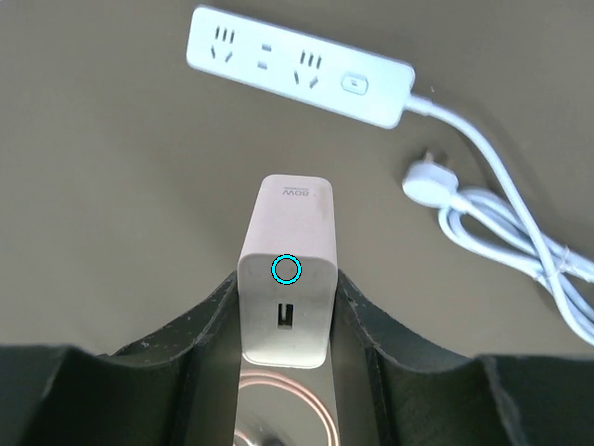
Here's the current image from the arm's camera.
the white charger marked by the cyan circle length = 74 millimetres
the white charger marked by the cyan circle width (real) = 31 millimetres
